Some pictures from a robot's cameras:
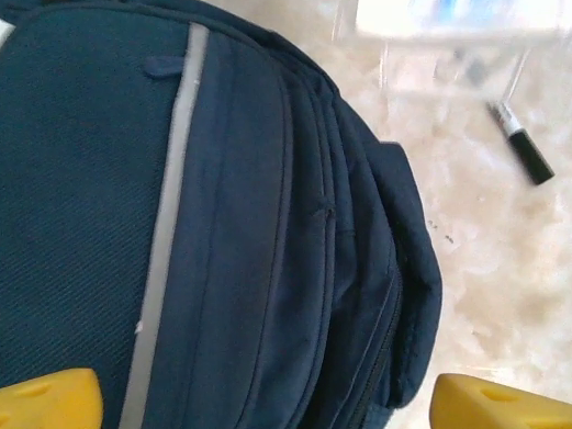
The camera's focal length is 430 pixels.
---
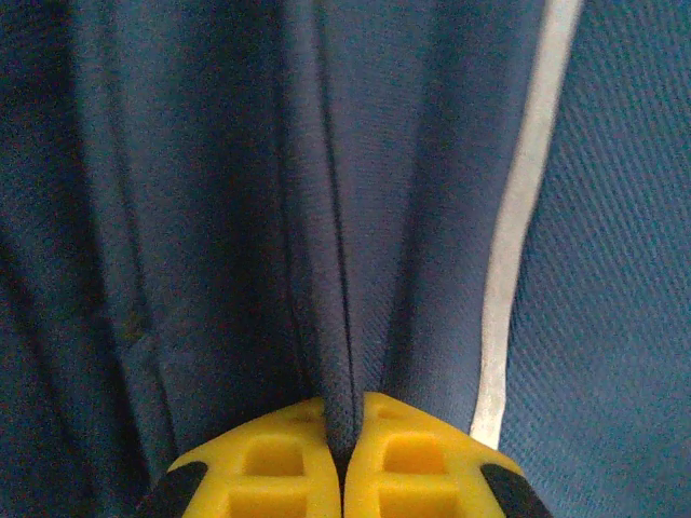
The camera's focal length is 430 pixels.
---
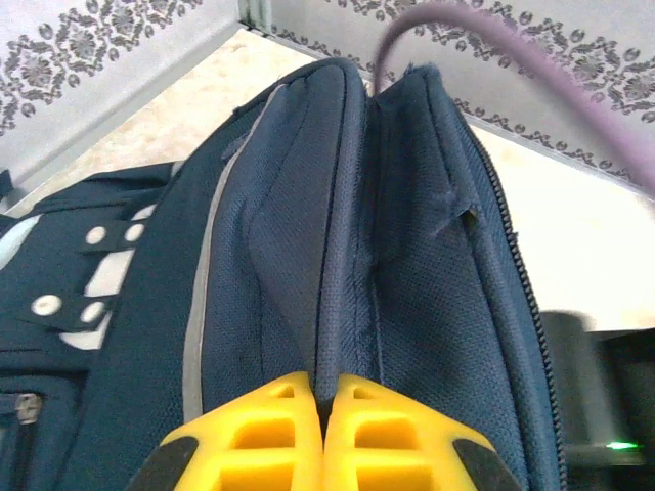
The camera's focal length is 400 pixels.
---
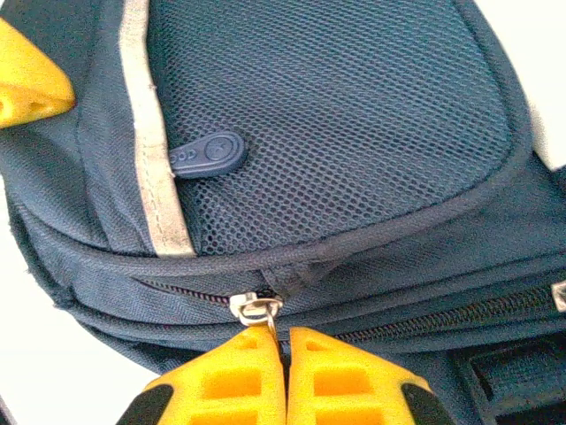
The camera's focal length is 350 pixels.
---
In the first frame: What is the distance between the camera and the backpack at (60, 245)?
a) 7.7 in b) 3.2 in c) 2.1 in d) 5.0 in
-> a
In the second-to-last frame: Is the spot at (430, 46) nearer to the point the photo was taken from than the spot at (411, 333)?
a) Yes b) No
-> b
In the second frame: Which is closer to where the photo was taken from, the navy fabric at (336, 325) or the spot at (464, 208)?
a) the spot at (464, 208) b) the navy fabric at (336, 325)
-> b
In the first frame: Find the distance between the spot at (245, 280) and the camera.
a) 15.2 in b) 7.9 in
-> b
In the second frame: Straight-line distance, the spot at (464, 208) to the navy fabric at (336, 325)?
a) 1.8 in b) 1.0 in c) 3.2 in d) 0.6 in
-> a
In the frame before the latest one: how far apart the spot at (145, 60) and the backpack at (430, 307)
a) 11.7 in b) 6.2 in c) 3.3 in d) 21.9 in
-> d
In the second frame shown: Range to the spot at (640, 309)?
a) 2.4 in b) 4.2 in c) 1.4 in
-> b
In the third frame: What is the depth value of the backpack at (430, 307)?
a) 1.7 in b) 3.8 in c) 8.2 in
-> b
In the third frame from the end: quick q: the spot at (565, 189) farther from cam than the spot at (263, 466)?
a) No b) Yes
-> b
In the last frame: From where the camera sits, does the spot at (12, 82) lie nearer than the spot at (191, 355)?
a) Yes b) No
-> a
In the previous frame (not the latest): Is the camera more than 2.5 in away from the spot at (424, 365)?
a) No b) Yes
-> b
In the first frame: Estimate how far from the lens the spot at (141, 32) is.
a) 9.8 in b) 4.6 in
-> a
